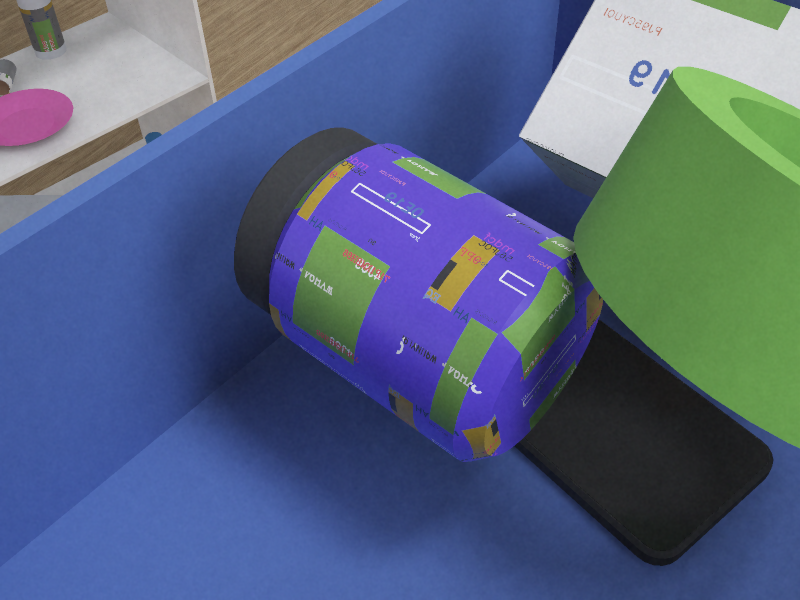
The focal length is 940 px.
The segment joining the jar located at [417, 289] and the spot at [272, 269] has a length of 5 centimeters.
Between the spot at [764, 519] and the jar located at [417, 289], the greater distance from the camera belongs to the spot at [764, 519].
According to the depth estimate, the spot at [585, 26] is 33 centimeters from the camera.
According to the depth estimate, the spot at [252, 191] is 34 centimeters from the camera.
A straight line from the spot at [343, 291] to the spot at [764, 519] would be 18 centimeters long.
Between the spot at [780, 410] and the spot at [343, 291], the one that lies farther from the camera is the spot at [343, 291].
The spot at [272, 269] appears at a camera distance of 27 centimeters.
